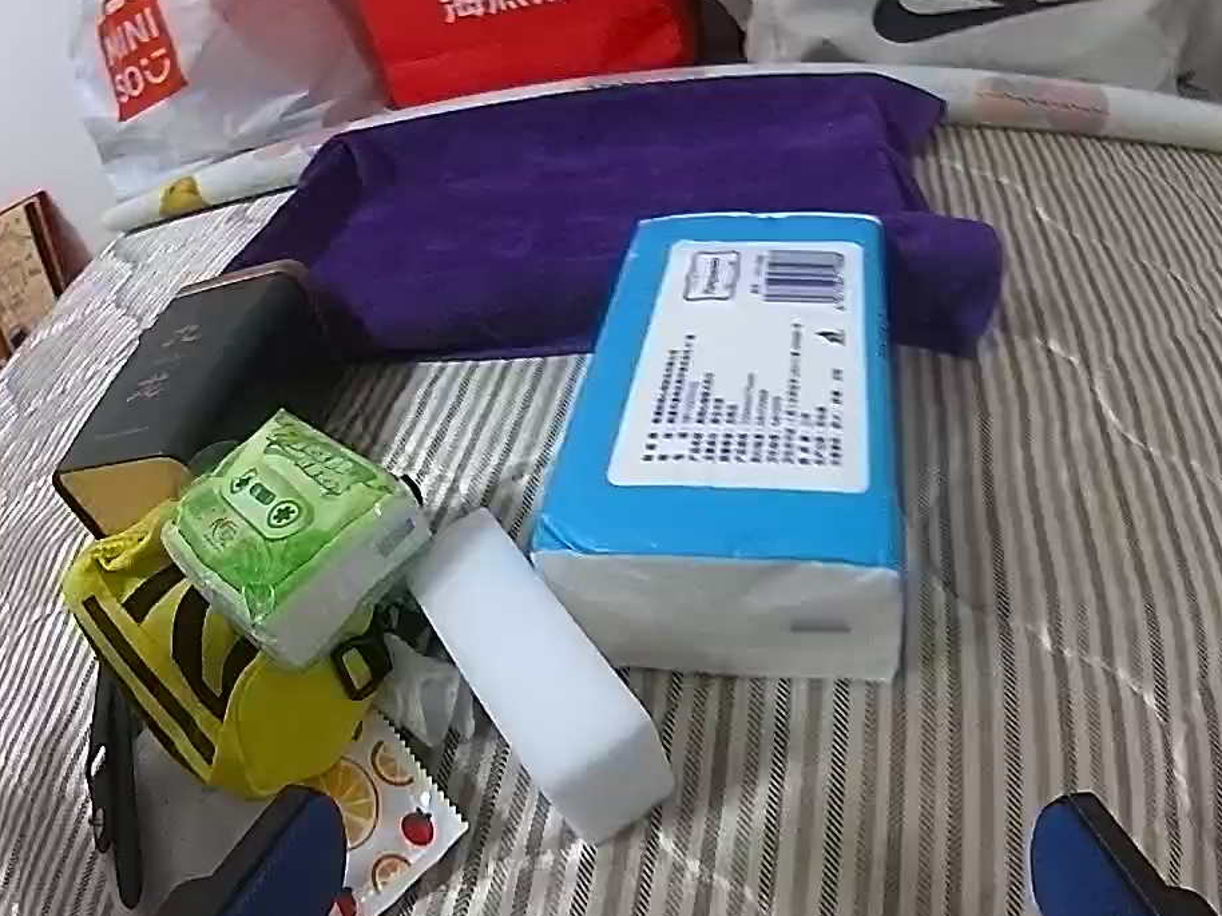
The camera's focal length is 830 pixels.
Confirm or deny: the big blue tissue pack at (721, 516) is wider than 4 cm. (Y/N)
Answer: Y
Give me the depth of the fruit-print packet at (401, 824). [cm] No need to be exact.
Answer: 21
